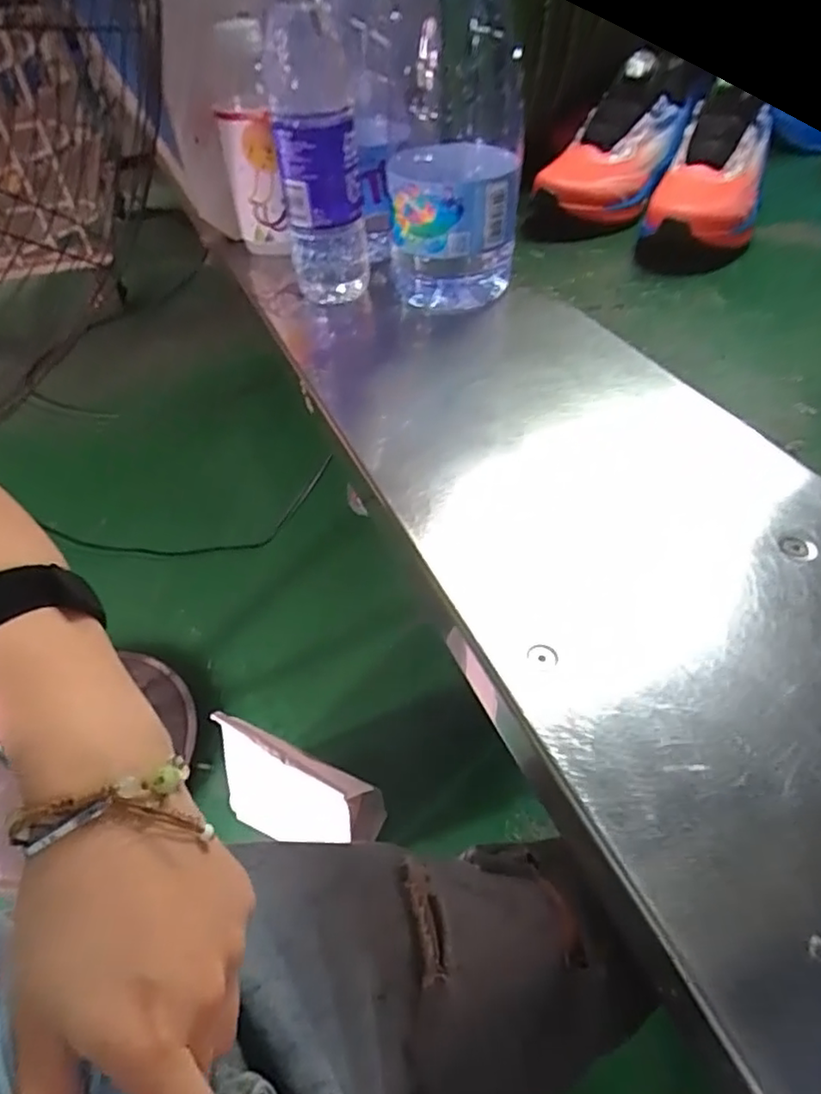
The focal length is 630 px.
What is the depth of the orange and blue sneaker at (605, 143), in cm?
71.4
